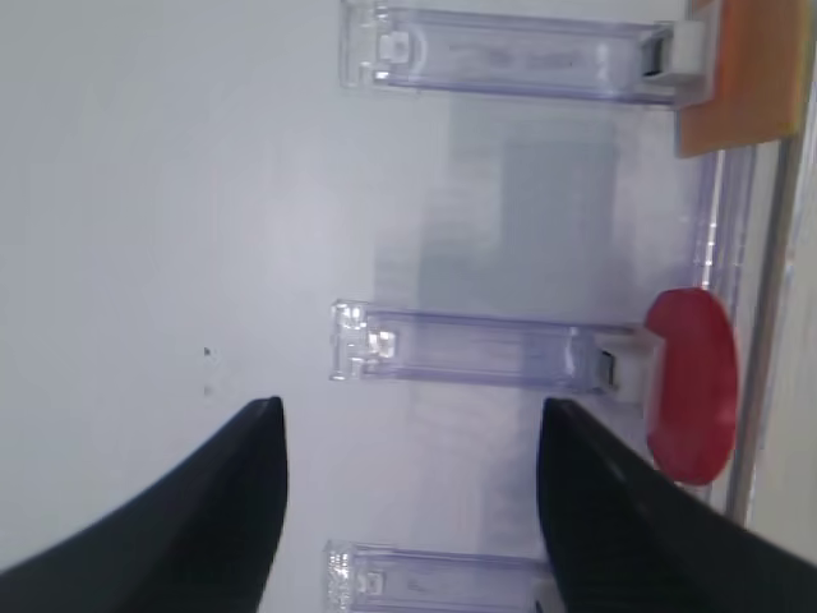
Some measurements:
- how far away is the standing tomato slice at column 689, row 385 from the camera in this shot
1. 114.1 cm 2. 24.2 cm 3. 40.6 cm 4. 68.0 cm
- 2
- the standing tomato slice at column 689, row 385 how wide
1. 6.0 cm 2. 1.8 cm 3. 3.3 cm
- 3
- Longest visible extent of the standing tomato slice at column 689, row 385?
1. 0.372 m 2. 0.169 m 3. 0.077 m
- 3
